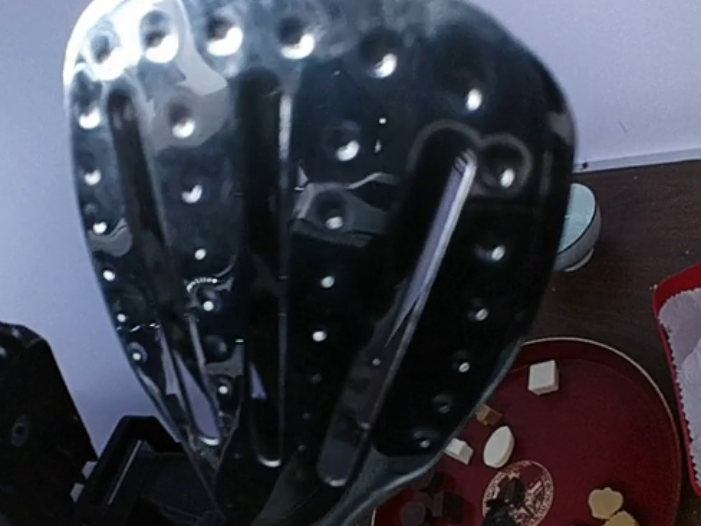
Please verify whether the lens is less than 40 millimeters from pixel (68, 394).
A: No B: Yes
A
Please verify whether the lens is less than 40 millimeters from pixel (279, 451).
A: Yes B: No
B
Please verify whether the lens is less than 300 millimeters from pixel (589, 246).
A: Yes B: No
B
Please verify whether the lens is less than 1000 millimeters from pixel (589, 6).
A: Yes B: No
A
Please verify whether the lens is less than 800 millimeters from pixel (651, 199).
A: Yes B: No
A
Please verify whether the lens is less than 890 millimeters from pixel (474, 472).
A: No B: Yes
B
